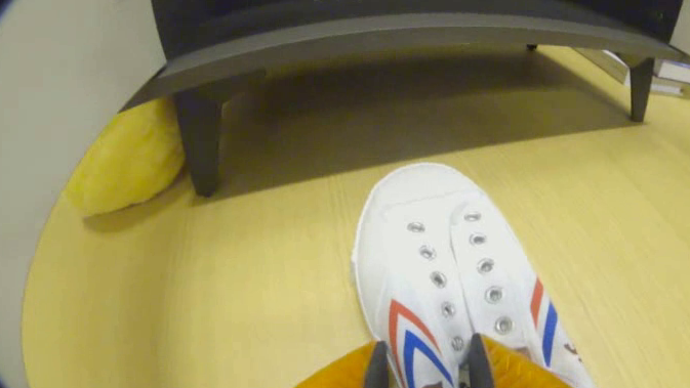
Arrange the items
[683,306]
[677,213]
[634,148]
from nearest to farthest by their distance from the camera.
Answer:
1. [683,306]
2. [677,213]
3. [634,148]

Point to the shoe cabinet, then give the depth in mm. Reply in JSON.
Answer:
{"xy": [408, 25], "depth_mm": 178}

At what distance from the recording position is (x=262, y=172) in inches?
10.90

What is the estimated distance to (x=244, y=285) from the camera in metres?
0.20

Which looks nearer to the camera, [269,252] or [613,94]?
[269,252]

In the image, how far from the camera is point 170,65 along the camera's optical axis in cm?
18.6

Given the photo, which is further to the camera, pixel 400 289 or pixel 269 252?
pixel 269 252

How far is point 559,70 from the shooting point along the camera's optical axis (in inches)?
14.38

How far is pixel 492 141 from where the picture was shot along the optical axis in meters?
0.26

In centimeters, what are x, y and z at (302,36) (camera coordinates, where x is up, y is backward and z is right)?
(10.9, -18.2, -3.2)

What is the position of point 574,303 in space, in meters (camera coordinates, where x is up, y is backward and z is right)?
(-0.076, -0.149, 0.132)

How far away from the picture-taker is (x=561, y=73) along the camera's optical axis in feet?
1.17

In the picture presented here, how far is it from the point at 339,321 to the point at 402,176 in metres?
0.10

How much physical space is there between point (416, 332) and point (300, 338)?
0.247ft

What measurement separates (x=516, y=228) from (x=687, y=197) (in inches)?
7.86

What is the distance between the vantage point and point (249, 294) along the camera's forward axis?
19.7cm

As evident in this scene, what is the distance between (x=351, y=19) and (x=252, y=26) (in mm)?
91

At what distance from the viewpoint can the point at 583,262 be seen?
0.546 feet
